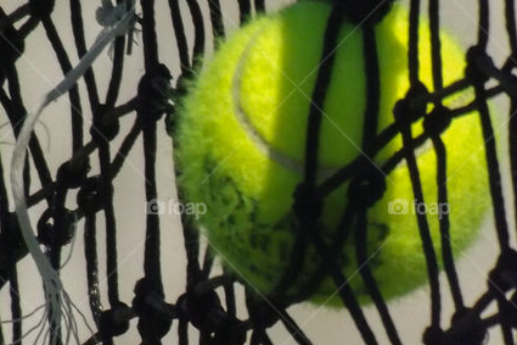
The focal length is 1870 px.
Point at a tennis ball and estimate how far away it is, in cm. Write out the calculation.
Pixel: (273, 150)
Edge pixels: (180, 99), (487, 211)
Apparent size = √((487 − 180)² + (211 − 99)²) = 327 px
Real size ≈ 6.7 cm
Distance = focal length × real size ÷ apparent size = 1870 × 6.7 ÷ 327 = 38.3 cm
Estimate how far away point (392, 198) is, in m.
0.380
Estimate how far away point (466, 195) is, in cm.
39.2
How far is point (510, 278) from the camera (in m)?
0.373
